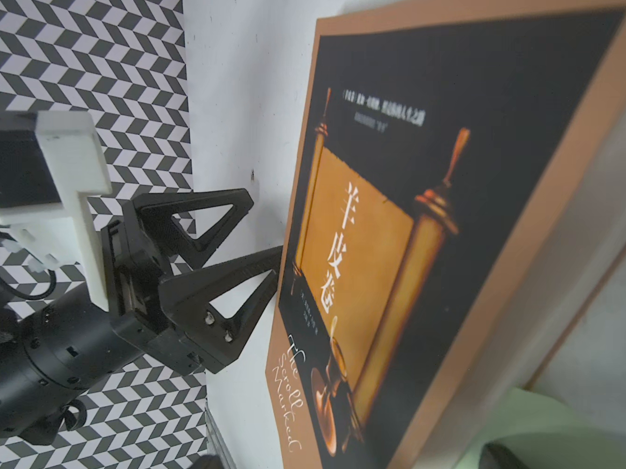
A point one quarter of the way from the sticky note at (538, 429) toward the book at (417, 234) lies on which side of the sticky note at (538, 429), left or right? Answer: Left.
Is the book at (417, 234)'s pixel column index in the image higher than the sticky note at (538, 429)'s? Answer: No.
